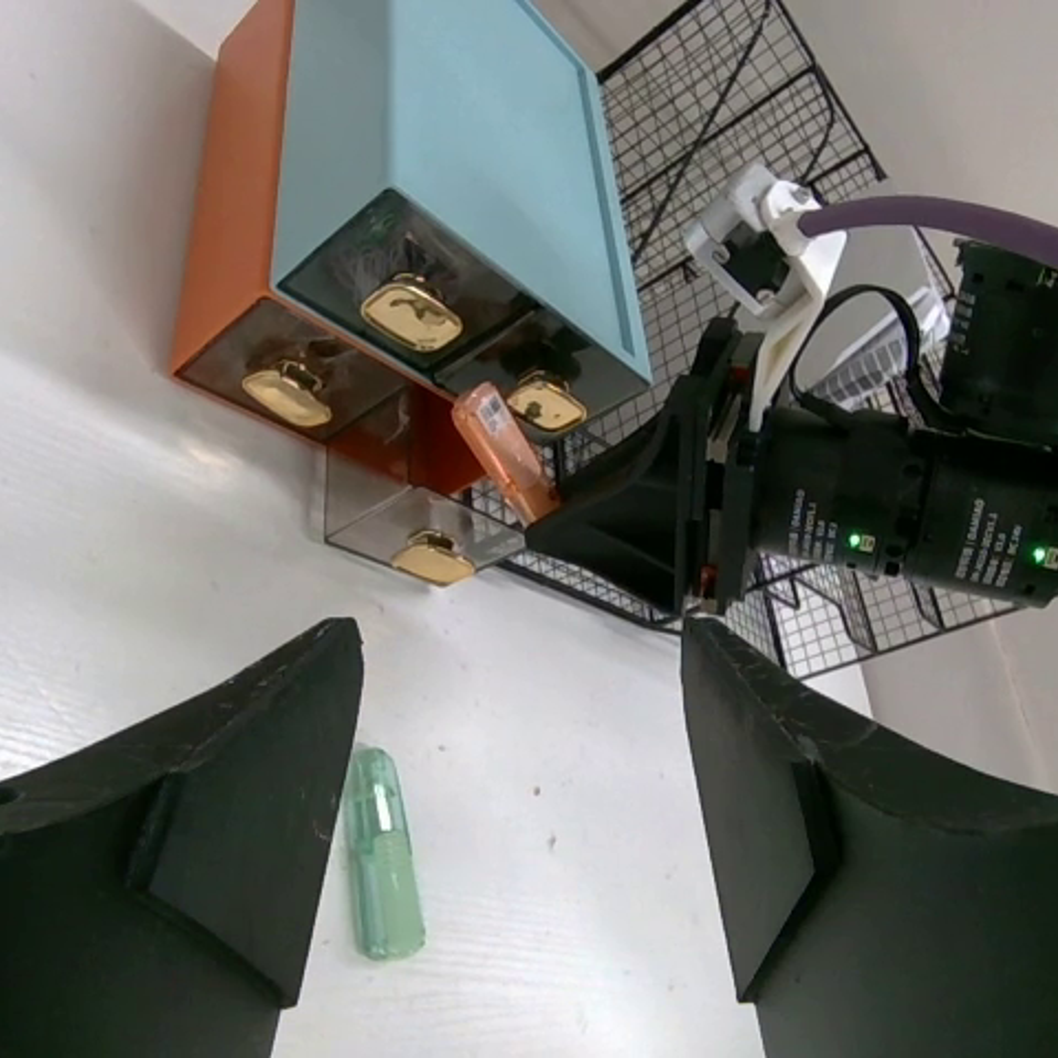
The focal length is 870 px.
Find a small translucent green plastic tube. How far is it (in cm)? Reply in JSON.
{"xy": [378, 836], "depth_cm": 35.6}
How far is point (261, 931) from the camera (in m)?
0.099
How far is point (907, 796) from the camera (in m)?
0.070
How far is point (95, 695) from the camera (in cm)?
30.0
